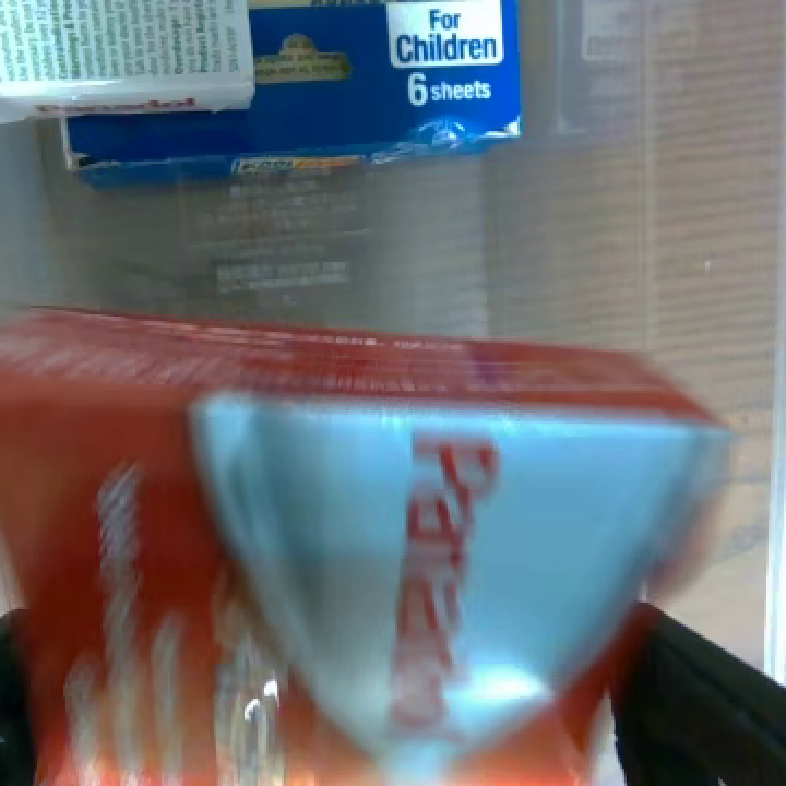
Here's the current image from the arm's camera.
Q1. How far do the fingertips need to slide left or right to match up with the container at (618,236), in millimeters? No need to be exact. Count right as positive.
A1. +86

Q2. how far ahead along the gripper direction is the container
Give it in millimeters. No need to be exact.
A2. 127

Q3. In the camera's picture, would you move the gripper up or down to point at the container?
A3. up

